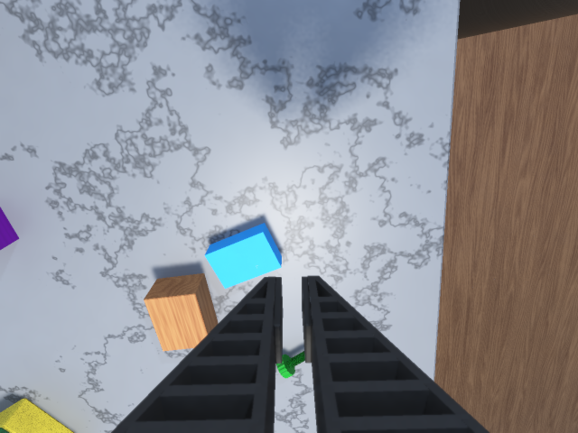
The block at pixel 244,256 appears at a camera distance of twenty-five centimetres.
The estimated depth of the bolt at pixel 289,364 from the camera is thirty centimetres.
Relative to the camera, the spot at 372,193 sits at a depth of twenty-five centimetres.
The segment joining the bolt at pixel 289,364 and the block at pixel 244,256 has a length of twelve centimetres.
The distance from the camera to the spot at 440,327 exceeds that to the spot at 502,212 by twenty centimetres.
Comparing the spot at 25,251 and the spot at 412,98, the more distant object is the spot at 25,251.
